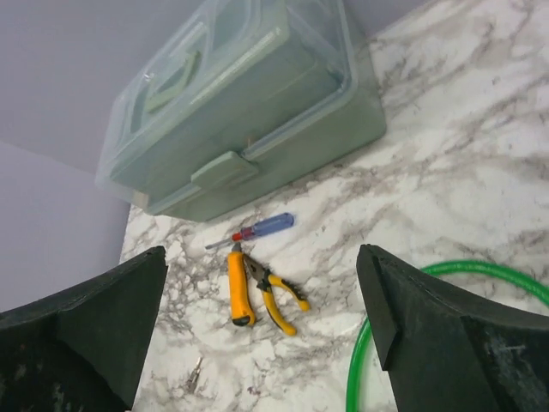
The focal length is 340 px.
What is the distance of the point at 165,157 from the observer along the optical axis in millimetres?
465

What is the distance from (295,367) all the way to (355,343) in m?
0.09

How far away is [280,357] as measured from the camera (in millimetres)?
444

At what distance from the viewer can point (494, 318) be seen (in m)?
0.07

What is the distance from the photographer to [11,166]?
806mm

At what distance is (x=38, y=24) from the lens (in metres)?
0.52

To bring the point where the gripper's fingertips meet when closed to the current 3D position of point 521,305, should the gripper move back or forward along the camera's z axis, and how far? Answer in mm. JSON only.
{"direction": "forward", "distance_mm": 141}

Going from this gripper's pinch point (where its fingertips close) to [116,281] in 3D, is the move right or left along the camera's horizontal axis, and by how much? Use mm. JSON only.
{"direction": "left", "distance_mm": 43}

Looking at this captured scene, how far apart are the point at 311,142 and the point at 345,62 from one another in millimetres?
106

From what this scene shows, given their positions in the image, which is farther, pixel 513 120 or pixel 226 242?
pixel 226 242

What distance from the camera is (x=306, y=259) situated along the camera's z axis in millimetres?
466

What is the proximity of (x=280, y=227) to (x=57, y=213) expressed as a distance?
0.66 m

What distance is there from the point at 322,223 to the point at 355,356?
175 mm

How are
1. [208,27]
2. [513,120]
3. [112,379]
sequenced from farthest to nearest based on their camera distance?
1. [208,27]
2. [513,120]
3. [112,379]

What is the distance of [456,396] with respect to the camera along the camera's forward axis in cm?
7.3

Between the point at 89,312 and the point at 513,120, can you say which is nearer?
the point at 89,312

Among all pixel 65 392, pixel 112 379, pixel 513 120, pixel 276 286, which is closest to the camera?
pixel 65 392

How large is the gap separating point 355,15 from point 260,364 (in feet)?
1.70

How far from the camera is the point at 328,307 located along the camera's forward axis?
420 mm

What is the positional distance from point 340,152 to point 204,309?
1.153 feet

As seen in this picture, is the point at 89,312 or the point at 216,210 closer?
the point at 89,312

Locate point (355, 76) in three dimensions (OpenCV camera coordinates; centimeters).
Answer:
(8.2, -13.8, 35.1)

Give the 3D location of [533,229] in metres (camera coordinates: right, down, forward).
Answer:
(0.233, 0.019, 0.302)

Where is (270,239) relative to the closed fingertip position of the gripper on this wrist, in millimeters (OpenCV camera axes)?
(-4, 30, 376)

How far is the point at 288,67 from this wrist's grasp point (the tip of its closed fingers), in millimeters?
247

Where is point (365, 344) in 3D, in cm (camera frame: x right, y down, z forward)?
(9.7, 14.8, 36.4)

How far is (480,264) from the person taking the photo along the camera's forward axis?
1.035 feet
